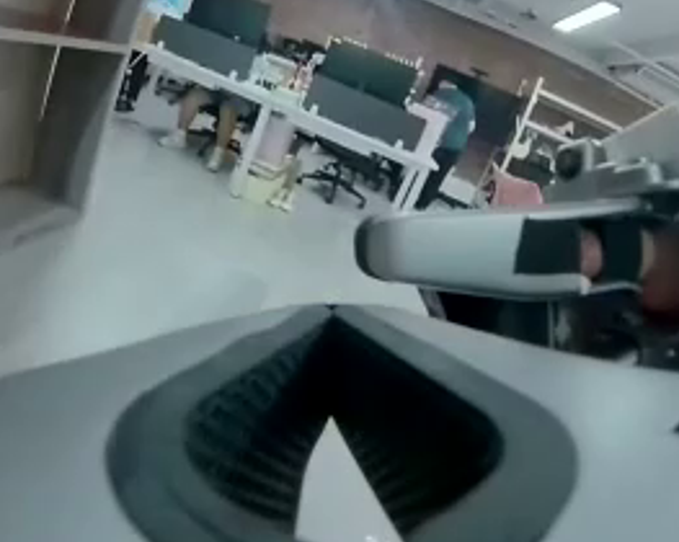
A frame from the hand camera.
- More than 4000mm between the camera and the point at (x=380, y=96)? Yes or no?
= no
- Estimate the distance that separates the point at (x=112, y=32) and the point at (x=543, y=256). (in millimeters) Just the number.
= 534
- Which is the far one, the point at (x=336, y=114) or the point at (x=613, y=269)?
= point at (x=336, y=114)
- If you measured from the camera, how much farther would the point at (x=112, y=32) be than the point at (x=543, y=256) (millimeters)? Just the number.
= 267
